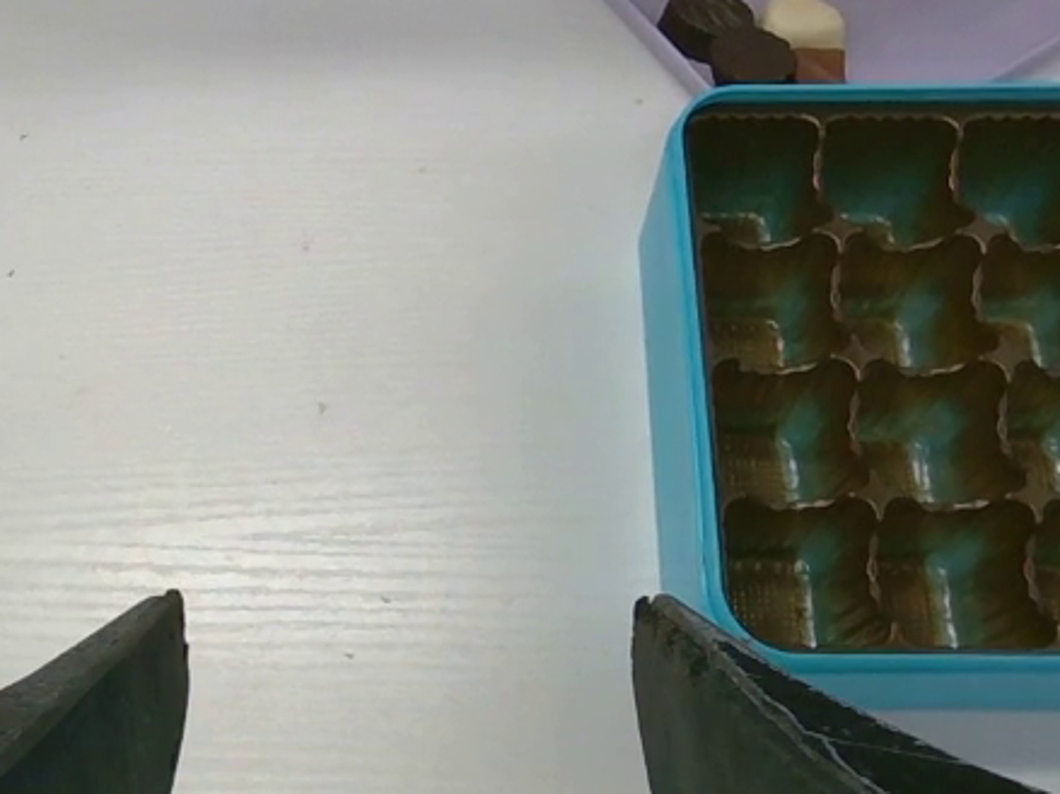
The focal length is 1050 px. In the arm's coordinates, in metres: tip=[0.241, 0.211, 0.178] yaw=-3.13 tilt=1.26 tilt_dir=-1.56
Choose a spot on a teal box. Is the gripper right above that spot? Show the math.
Teal box: pixel (1029, 493)
Spot straight below the gripper: (418, 767)
Error right in the picture ≈ 0.171 m
Error up in the picture ≈ 0.067 m
Picture right, in the arm's axes = (cos(yaw), sin(yaw)) = (cos(-3.13), sin(-3.13)) = (-1.000, -0.012)
Picture up, in the arm's axes = (-sin(yaw), cos(yaw)) = (0.012, -1.000)
Move = error right * picture right + error up * picture up = 0.171 * (-1.000, -0.012) + 0.067 * (0.012, -1.000) = (-0.170, -0.069) m
New position = tip + move = (0.241, 0.211) + (-0.170, -0.069) = (0.071, 0.142) m
Length of the move = sqrt((-0.170)^2 + (-0.069)^2) = 0.183 m
Lined up (within 0.02 m)? 0.183 >= 0.02, so no
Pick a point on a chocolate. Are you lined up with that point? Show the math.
Chocolate: pixel (703, 13)
Spot straight below the gripper: (418, 767)
Error right in the picture ≈ 0.107 m
Error up in the picture ≈ 0.271 m
Picture right, in the arm's axes = (cos(yaw), sin(yaw)) = (cos(-3.13), sin(-3.13)) = (-1.000, -0.012)
Picture up, in the arm's axes = (-sin(yaw), cos(yaw)) = (0.012, -1.000)
Move = error right * picture right + error up * picture up = 0.107 * (-1.000, -0.012) + 0.271 * (0.012, -1.000) = (-0.104, -0.272) m
New position = tip + move = (0.241, 0.211) + (-0.104, -0.272) = (0.137, -0.061) m
Length of the move = sqrt((-0.104)^2 + (-0.272)^2) = 0.291 m
Lined up (within 0.02 m)? 0.291 >= 0.02, so no
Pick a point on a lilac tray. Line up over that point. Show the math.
Lilac tray: pixel (959, 18)
Spot straight below the gripper: (418, 767)
Error right in the picture ≈ 0.209 m
Error up in the picture ≈ 0.280 m
Picture right, in the arm's axes = (cos(yaw), sin(yaw)) = (cos(-3.13), sin(-3.13)) = (-1.000, -0.012)
Picture up, in the arm's axes = (-sin(yaw), cos(yaw)) = (0.012, -1.000)
Move = error right * picture right + error up * picture up = 0.209 * (-1.000, -0.012) + 0.280 * (0.012, -1.000) = (-0.206, -0.283) m
New position = tip + move = (0.241, 0.211) + (-0.206, -0.283) = (0.035, -0.072) m
Length of the move = sqrt((-0.206)^2 + (-0.283)^2) = 0.350 m
Lined up before the move (within 0.02 m)? 0.350 >= 0.02, so no
